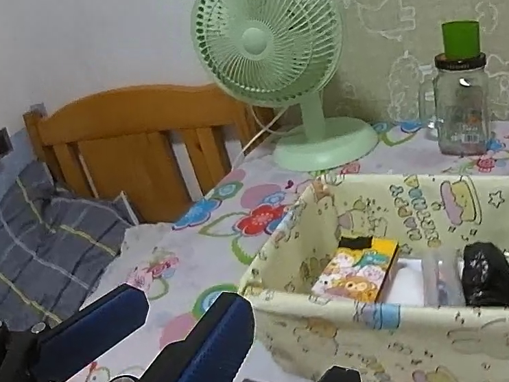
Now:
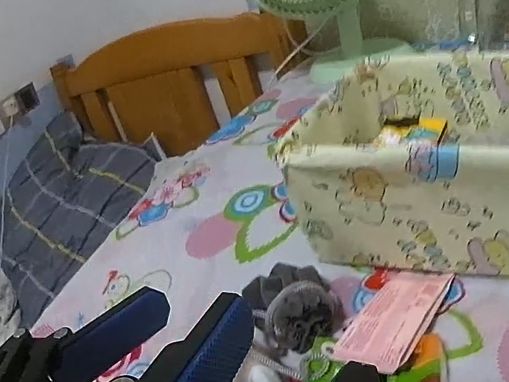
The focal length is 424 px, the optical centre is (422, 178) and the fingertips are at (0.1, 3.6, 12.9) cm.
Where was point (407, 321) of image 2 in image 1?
out of view
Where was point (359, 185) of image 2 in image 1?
[314, 326]
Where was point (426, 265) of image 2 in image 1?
out of view
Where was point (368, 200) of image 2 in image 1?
[322, 337]
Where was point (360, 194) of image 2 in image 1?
[315, 333]
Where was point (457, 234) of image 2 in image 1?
[402, 367]
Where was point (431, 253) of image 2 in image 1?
[380, 378]
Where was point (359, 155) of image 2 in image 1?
[311, 306]
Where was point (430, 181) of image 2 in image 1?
[376, 329]
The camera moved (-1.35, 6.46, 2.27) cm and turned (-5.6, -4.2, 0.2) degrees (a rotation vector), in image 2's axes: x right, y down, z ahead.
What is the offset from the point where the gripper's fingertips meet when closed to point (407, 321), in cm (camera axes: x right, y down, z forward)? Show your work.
Match in image 1: out of view, so can't triangulate
Estimated depth ≈ 21.9 cm
Right of the camera ≈ -0.8 cm
Down from the camera ≈ 7.7 cm
Offset = (right, down, depth) - fingertips = (-0.8, 7.7, 21.9) - (0.1, 3.6, 12.9) = (-0.9, 4.1, 9.0) cm
Between the fingers? no
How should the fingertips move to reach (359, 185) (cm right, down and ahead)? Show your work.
Match in image 1: (314, 326)
Lens distortion: too large to triangulate
Estimated depth ≈ 23.8 cm
Right of the camera = (x - centre x) × depth / focal length = (359 - 422) × 23.8 / 424 = -3.5 cm
Down from the camera = (y - centre y) × depth / focal length = (185 - 178) × 23.8 / 424 = 0.4 cm
Offset = (right, down, depth) - fingertips = (-3.5, 0.4, 23.8) - (0.1, 3.6, 12.9) = (-3.6, -3.2, 10.9) cm
Between the fingers? no
